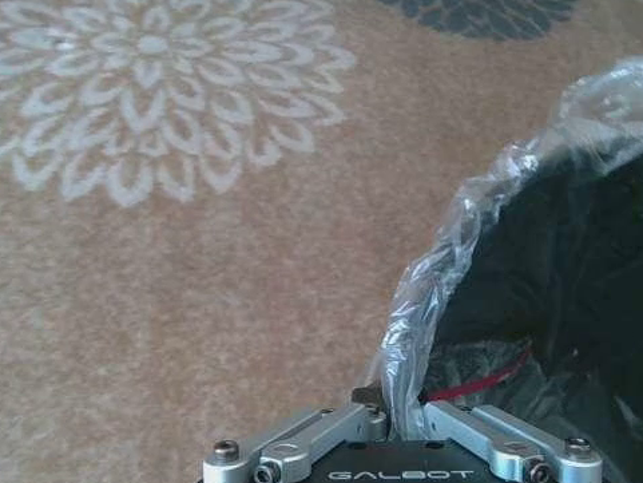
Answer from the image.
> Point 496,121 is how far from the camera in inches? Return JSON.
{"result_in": 24.0}
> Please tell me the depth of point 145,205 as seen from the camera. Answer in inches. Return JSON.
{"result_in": 19.3}
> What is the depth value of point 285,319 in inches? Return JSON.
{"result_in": 17.5}
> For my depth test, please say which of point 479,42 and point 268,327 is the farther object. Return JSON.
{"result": "point 479,42"}
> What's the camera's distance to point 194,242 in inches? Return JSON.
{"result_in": 18.7}
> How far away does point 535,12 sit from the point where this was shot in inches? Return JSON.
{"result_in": 29.2}
